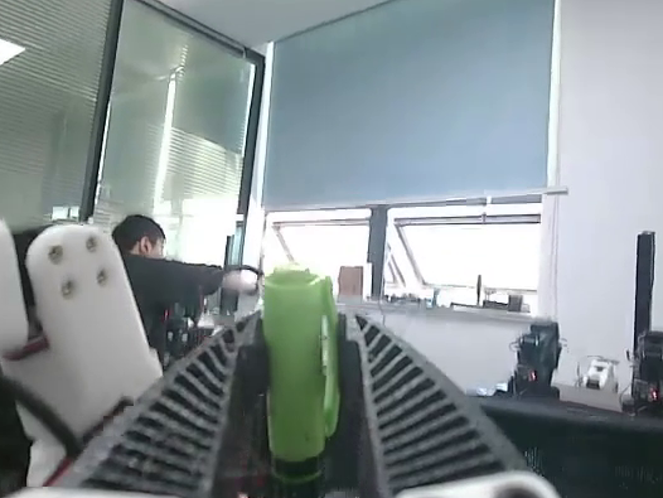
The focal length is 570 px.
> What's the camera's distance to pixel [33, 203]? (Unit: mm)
2948 millimetres
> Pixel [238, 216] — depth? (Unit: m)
3.766 metres
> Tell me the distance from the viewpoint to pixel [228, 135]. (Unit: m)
3.718 metres
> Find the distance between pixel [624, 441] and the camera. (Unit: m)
0.435 metres
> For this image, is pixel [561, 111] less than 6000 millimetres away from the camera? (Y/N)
Y
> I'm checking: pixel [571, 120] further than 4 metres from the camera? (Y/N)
N
